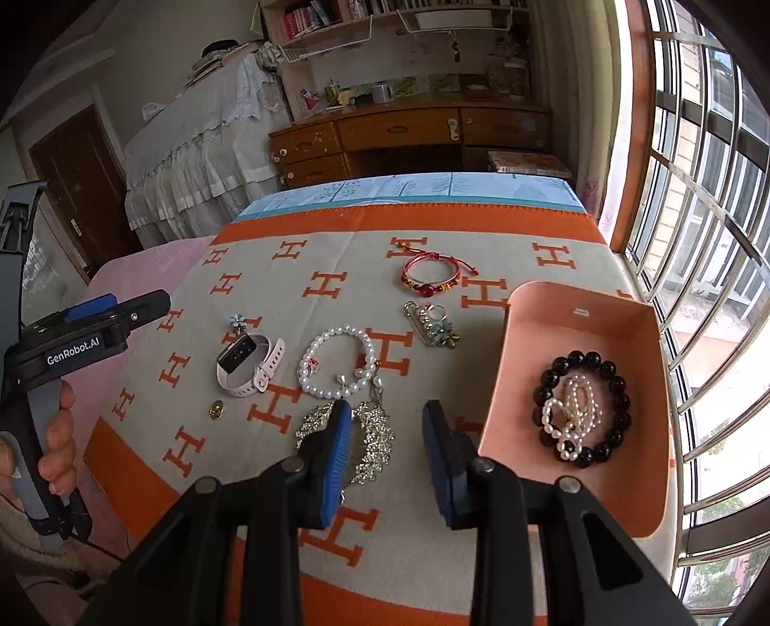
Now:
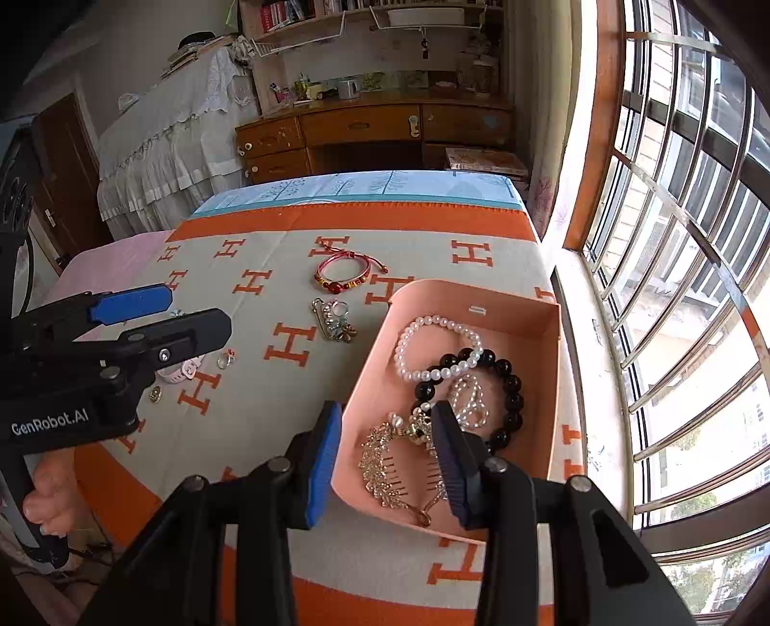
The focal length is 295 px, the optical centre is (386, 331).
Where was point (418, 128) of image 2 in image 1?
[457, 132]
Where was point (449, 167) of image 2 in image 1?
[496, 170]
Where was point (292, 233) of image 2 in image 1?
[361, 234]
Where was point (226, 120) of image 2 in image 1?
[258, 126]
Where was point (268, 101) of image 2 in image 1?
[299, 107]
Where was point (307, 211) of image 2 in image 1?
[372, 211]
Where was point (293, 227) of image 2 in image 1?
[360, 228]
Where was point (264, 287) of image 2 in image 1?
[341, 290]
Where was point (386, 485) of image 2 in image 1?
hidden
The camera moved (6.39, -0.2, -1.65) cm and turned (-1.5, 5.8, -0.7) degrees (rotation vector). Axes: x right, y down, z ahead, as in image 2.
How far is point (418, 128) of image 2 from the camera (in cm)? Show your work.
Match in image 1: (457, 132)
Lens distortion: too large to triangulate
Depth ≈ 90.7 cm
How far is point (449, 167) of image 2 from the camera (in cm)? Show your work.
Match in image 1: (496, 170)
Lens distortion: too large to triangulate
Depth ≈ 77.5 cm
